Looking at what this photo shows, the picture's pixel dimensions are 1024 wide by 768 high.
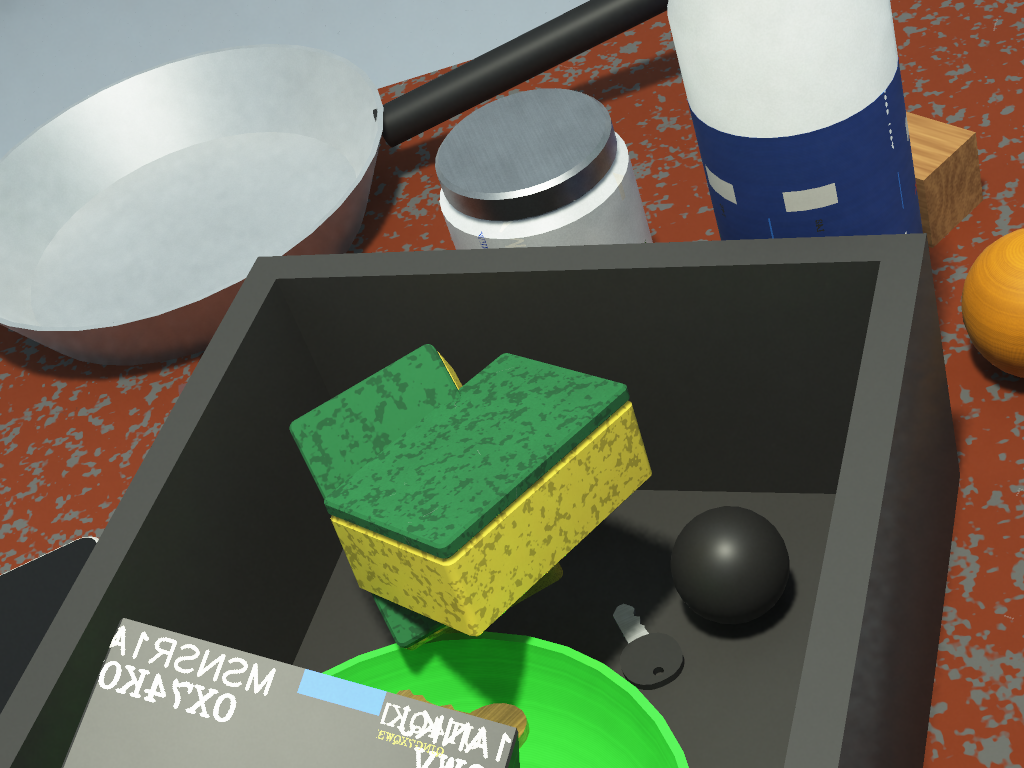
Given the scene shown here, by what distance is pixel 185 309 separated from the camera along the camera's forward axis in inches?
31.83

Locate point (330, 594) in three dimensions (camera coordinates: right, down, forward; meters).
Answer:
(-0.074, 0.086, 0.702)

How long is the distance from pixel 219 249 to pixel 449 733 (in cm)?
48.2

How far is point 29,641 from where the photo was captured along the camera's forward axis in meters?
0.722

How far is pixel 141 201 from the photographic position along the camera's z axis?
37.92 inches

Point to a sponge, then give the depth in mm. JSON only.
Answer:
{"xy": [490, 491], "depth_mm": 547}

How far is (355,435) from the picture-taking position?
23.74 inches

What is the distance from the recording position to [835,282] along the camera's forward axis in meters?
0.594

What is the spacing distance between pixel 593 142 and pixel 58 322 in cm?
33.1

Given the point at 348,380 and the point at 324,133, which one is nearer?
the point at 348,380

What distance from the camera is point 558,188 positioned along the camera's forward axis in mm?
708

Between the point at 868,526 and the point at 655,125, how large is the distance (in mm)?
430

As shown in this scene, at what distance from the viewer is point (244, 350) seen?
64.6 cm

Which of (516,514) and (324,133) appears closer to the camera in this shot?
(516,514)

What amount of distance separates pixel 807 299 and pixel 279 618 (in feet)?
0.780

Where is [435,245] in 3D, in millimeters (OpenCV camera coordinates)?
(-38, -69, 865)

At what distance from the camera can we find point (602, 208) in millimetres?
721

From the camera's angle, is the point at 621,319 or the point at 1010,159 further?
the point at 1010,159

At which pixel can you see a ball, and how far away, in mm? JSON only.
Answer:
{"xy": [730, 565], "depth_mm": 608}
